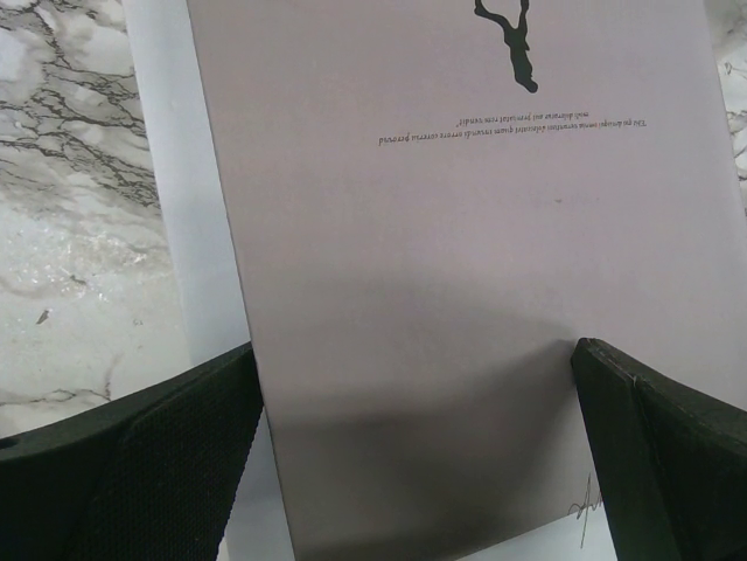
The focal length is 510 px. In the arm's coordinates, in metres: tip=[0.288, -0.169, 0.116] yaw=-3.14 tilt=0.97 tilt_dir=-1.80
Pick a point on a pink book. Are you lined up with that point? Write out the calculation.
Pink book: at (476, 170)
Going straight down, the gripper lands at: (421, 349)
Error right in the picture ≈ 0.014 m
Error up in the picture ≈ 0.052 m
Picture right, in the arm's axes = (cos(yaw), sin(yaw)) = (cos(-3.14), sin(-3.14)) = (-1.000, -0.002)
Picture up, in the arm's axes = (-sin(yaw), cos(yaw)) = (0.002, -1.000)
Move = error right × picture right + error up × picture up = 0.014 × (-1.000, -0.002) + 0.052 × (0.002, -1.000) = (-0.014, -0.052) m
Goal = tip + move = (0.288, -0.169) + (-0.014, -0.052) = (0.274, -0.221) m
Distance to move = √((-0.014)² + (-0.052)²) = 0.054 m
Lined up (within 0.02 m)? 0.054 ≥ 0.02, so no
